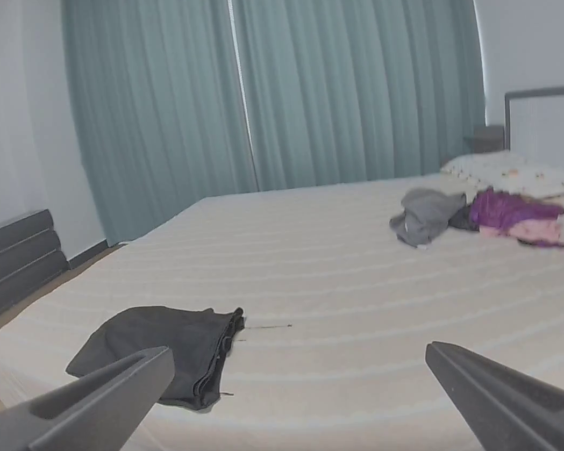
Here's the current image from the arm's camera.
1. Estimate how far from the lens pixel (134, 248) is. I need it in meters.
1.06
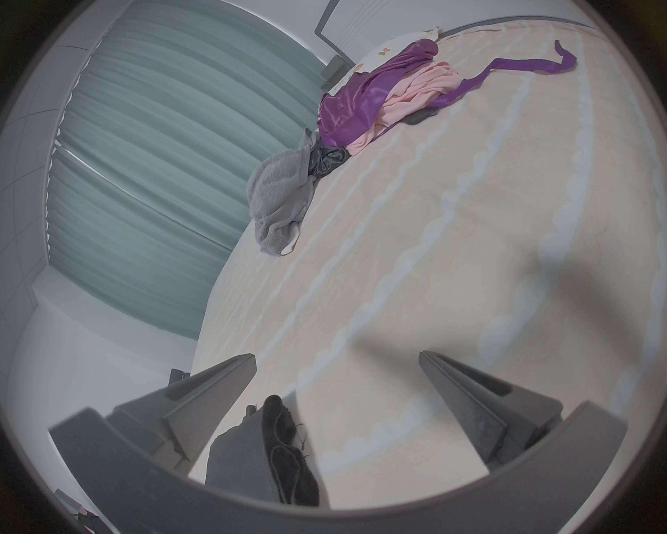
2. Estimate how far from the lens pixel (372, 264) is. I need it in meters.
0.15
